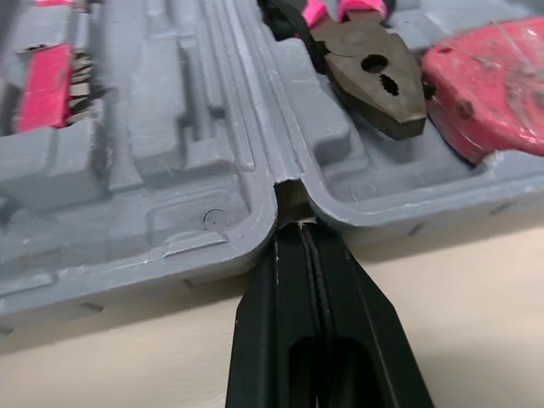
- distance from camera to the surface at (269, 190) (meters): 0.08
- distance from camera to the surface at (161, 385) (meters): 0.09
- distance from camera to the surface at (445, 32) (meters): 0.13
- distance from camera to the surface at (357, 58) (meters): 0.11
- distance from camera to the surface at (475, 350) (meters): 0.09
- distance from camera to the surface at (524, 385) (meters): 0.08
